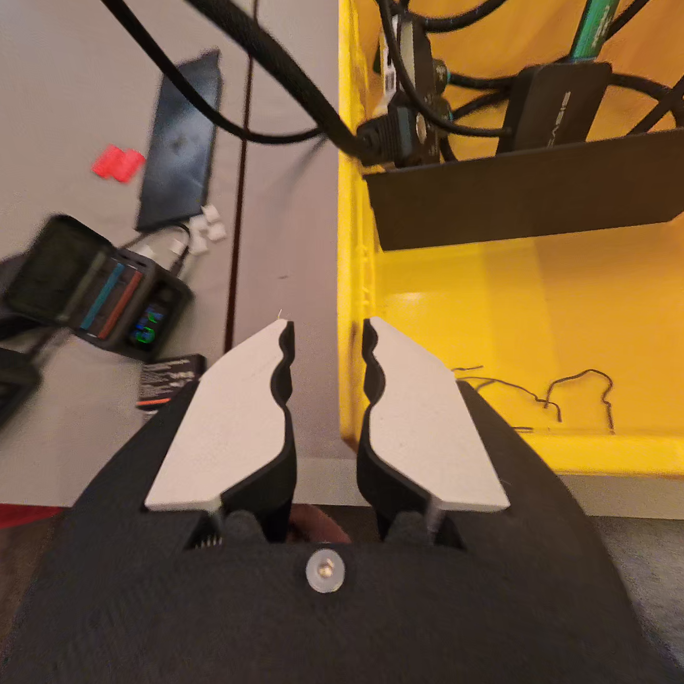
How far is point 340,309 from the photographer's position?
5.19 inches

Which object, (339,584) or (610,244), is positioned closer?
(339,584)

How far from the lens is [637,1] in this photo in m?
0.20

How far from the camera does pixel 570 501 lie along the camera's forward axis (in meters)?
0.06

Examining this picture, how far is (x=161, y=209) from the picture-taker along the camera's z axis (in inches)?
12.14

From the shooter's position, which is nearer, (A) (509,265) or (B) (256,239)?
(A) (509,265)

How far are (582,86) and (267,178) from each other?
0.23 metres

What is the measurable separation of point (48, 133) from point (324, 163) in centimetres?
36.6

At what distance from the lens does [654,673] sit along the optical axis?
0.04 meters

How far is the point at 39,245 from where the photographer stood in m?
0.21

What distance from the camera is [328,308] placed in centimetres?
24.4

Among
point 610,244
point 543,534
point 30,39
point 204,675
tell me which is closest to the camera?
point 204,675

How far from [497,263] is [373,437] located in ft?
0.65

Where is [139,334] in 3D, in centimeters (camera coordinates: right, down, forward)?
(-15.8, -0.6, 24.2)

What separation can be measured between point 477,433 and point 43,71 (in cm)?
66.5

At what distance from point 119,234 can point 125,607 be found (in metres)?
0.36

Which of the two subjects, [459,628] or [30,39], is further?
[30,39]

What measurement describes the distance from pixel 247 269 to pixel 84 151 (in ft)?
0.92

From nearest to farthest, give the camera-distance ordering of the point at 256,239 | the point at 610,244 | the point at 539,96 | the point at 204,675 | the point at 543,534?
the point at 204,675
the point at 543,534
the point at 539,96
the point at 610,244
the point at 256,239

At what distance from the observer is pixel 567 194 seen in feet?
0.62

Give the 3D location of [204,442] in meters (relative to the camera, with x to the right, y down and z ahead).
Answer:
(-0.032, 0.023, 0.072)

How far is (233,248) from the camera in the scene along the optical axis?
0.942ft

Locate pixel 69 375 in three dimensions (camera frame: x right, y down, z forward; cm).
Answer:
(-24.9, 3.1, 27.9)
